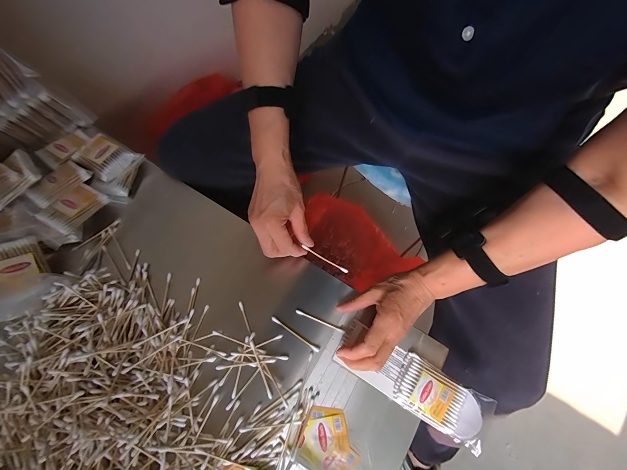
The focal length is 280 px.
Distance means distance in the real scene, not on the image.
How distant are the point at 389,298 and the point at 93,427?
0.35 m

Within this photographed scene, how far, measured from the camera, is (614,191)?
234mm

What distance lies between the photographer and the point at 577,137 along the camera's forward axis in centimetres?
34.6

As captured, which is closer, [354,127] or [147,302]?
[147,302]

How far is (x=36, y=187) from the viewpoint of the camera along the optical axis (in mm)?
395

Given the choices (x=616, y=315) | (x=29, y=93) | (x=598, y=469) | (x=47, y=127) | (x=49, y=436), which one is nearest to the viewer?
(x=49, y=436)

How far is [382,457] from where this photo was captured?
334mm

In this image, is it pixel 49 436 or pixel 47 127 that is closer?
pixel 49 436

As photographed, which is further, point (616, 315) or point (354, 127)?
point (616, 315)

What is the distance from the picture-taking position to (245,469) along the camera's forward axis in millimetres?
312

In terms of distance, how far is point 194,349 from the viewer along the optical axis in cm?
36.0

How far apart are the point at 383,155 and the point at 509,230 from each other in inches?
8.36

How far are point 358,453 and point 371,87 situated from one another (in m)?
0.45

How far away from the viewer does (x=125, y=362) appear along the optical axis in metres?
0.34

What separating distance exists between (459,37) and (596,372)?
3.751 feet

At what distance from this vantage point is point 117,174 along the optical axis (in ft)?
1.39

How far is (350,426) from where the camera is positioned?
343 mm

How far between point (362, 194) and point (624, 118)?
795 millimetres

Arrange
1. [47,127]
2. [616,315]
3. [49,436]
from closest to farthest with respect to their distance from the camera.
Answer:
[49,436], [47,127], [616,315]

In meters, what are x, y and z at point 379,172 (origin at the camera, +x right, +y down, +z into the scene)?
(0.120, -0.114, 0.513)

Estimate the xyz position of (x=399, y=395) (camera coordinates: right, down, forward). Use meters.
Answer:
(0.108, 0.201, 0.355)

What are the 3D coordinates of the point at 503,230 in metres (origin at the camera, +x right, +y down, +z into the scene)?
(0.198, -0.005, 0.296)

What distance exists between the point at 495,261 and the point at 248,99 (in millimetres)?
395
